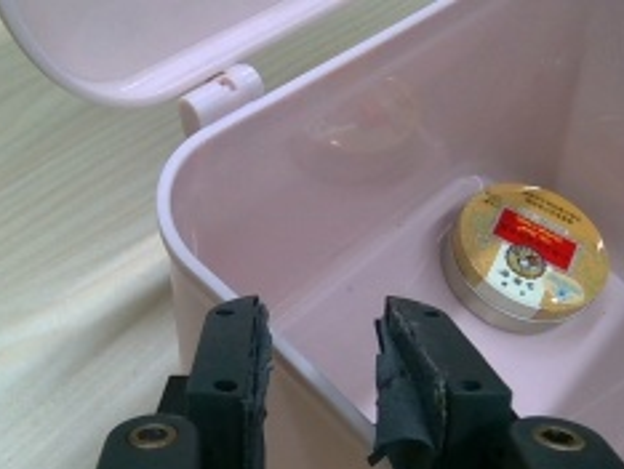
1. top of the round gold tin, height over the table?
~2.8 cm
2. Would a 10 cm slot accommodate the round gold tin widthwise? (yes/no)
Yes
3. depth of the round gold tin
~25.4 cm
